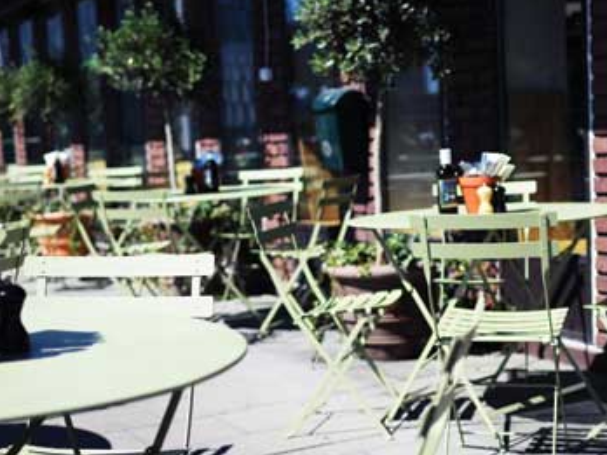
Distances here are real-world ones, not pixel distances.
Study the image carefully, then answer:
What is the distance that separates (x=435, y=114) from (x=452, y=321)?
267 cm

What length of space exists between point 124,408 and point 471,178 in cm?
184

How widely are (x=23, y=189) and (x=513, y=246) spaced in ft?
23.4

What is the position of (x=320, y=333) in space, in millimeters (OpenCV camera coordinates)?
(90, 575, 6118)

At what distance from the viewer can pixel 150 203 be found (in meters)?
7.71

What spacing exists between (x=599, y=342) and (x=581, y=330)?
193 millimetres

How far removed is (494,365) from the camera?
548cm

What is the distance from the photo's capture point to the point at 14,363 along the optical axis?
2.16m

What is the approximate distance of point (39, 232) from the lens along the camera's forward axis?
901 cm

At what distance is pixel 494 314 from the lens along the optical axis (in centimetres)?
416

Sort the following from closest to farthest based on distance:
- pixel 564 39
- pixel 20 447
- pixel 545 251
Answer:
1. pixel 20 447
2. pixel 545 251
3. pixel 564 39

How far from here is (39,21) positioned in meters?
13.7

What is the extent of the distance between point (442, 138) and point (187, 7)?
12.9 ft

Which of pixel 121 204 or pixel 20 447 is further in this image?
pixel 121 204

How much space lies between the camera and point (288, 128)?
8404mm

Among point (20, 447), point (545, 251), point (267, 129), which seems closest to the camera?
point (20, 447)

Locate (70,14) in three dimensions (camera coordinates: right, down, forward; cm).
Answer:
(-253, -232, 1243)

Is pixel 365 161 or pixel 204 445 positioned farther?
pixel 365 161

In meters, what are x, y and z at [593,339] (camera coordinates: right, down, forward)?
(1.36, 0.52, 5.28)

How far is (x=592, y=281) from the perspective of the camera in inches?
210

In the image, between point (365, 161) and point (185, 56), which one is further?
point (185, 56)

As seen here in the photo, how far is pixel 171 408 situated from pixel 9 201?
27.4 feet

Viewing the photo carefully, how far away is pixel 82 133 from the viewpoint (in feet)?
41.3
